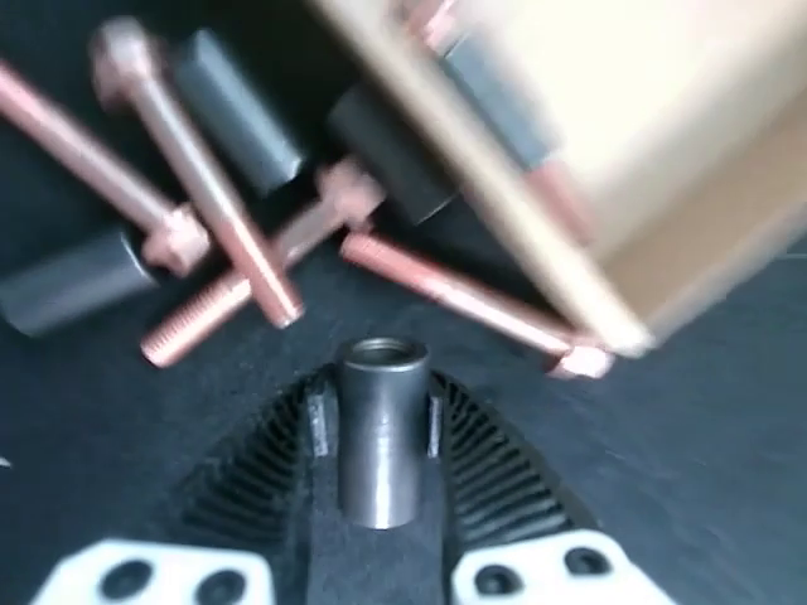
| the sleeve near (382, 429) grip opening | 2 centimetres |
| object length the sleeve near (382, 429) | 4 centimetres |
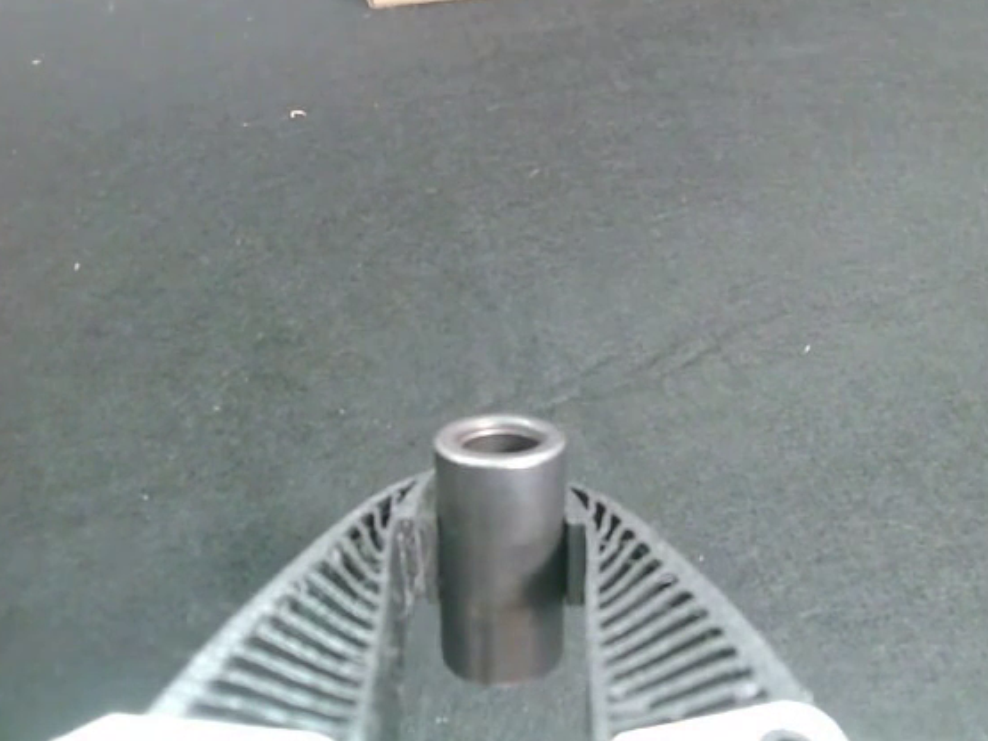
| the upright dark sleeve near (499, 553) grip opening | 2 centimetres |
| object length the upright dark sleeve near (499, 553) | 4 centimetres |
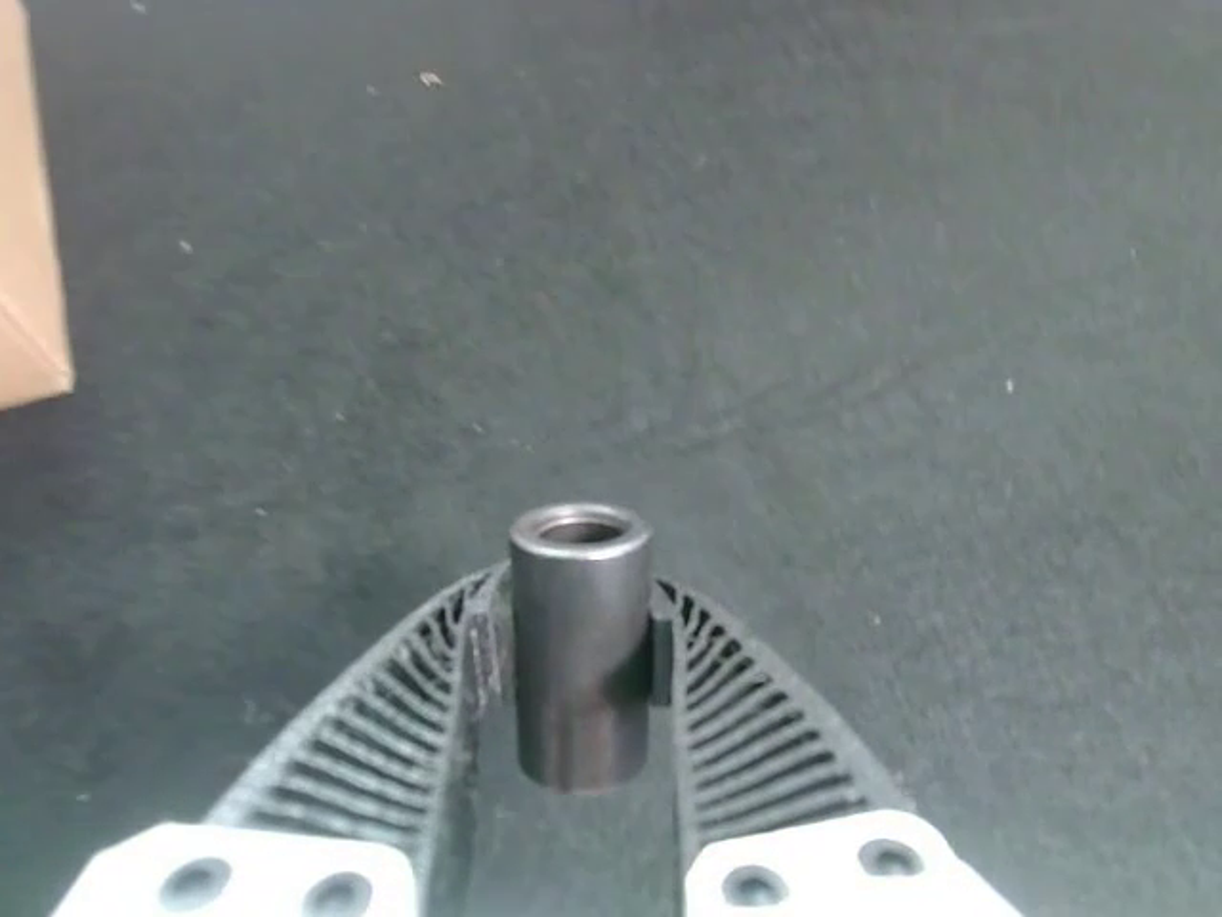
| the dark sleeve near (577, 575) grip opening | 2 centimetres |
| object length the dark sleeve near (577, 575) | 4 centimetres |
